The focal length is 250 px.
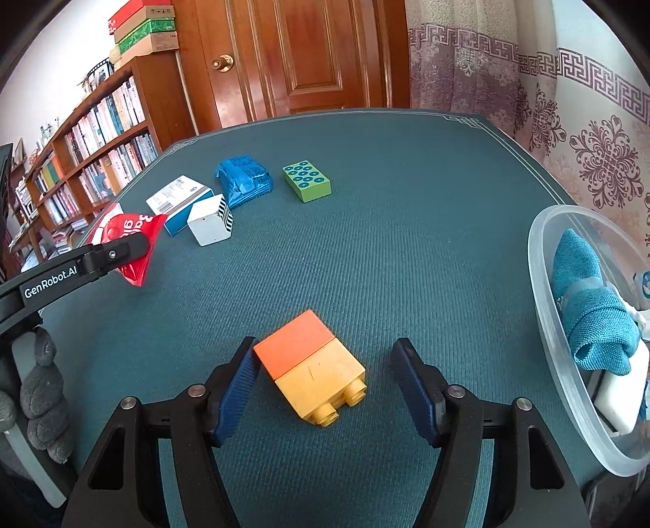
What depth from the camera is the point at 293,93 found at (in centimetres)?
70.3

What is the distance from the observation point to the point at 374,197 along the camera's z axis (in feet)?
0.71

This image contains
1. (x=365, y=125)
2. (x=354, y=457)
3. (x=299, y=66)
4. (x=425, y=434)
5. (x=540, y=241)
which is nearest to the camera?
(x=425, y=434)

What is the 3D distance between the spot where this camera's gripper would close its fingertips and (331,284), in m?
0.04

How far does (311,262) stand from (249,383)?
0.319 feet

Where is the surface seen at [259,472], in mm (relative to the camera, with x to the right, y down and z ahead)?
(-32, 95, 89)

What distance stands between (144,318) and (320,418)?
0.529 ft

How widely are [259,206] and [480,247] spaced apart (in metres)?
0.20

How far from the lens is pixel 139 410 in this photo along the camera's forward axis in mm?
57

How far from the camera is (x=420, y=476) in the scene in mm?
80

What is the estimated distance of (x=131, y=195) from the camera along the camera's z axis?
1.107ft

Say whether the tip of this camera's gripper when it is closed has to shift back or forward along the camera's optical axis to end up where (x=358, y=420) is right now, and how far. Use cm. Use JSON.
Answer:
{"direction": "back", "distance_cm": 2.5}

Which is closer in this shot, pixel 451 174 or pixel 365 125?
pixel 451 174

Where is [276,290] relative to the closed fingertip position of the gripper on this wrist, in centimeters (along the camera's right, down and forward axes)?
(-3.3, -2.6, 3.2)

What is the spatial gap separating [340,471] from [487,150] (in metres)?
0.41

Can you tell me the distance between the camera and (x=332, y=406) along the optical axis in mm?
89

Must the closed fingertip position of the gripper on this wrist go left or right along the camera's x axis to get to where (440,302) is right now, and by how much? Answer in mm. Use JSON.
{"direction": "right", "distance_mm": 68}

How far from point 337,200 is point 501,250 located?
0.15 meters

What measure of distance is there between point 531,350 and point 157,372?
9.27 inches

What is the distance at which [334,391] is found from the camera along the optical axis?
8.7 centimetres

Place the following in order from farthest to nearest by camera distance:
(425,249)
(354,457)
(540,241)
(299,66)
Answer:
(299,66), (425,249), (540,241), (354,457)

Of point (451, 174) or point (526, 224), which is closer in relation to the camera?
point (526, 224)

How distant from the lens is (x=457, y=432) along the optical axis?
53mm

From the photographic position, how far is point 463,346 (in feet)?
0.39

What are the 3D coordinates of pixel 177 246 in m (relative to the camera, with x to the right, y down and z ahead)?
(-0.145, -0.028, 0.211)

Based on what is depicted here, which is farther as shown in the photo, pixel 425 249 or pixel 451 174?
pixel 451 174

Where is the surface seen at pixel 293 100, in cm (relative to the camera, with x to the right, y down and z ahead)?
(-11.6, -61.9, 72.4)
